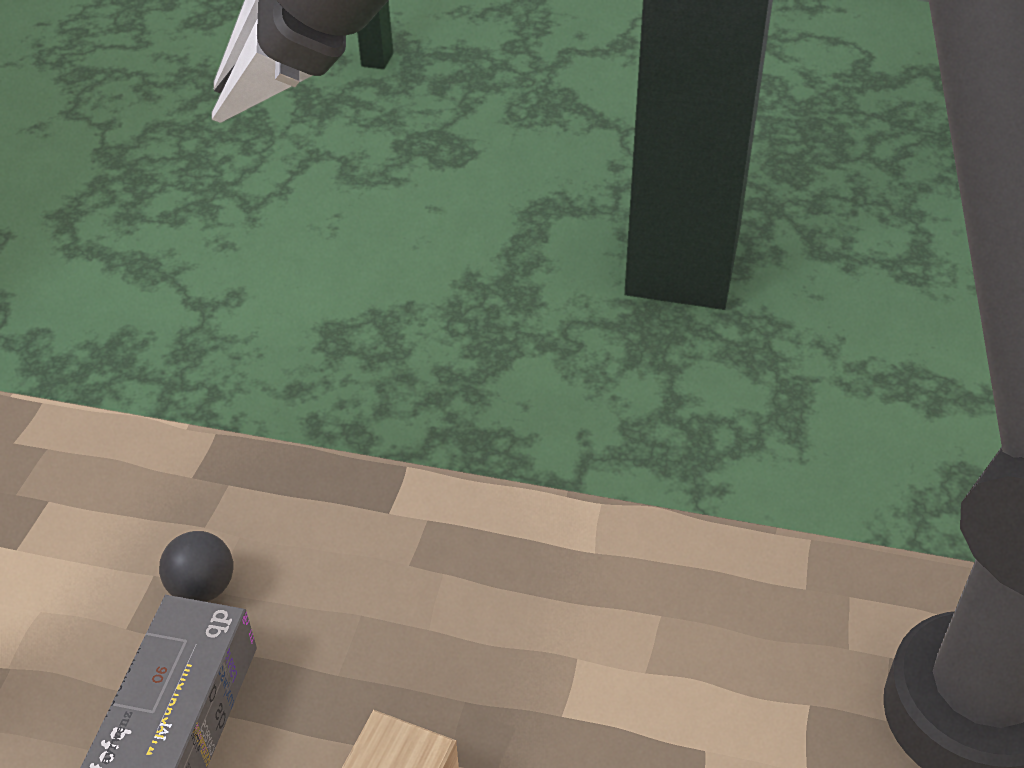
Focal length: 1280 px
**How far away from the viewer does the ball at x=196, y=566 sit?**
685 mm

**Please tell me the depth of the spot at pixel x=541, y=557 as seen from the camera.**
730 mm

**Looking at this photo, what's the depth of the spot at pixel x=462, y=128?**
2325 mm

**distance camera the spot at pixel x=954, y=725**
613 mm

